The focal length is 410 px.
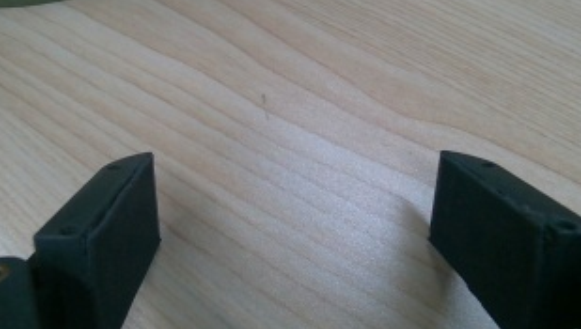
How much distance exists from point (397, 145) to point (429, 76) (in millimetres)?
30

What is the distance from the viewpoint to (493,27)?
0.478 feet

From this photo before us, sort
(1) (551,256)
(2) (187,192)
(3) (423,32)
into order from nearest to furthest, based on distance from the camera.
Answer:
(1) (551,256), (2) (187,192), (3) (423,32)

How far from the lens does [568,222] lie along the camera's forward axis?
0.065 meters

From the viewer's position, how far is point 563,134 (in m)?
0.126

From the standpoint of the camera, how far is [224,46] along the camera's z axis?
0.437 ft

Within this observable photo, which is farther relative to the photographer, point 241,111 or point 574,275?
point 241,111

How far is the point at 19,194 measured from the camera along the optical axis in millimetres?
104

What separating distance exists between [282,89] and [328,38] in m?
0.027

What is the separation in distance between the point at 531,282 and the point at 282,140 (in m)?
0.070

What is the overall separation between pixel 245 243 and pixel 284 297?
0.016 m

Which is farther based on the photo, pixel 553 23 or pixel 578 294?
pixel 553 23

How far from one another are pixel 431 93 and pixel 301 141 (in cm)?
4.5

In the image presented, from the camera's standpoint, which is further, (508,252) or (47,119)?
(47,119)

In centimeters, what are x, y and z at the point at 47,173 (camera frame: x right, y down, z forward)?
(-6.7, 0.3, 10.7)

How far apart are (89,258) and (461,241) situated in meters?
0.068

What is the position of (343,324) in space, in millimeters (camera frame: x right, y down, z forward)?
(12, 37, 96)

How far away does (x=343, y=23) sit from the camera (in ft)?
0.465

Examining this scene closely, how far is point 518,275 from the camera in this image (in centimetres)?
6.9

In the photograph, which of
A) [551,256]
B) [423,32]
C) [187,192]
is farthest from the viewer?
[423,32]

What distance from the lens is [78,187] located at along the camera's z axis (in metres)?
0.106

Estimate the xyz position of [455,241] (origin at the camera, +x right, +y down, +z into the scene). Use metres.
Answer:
(0.033, 0.015, 0.085)

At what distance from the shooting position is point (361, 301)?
0.324 feet
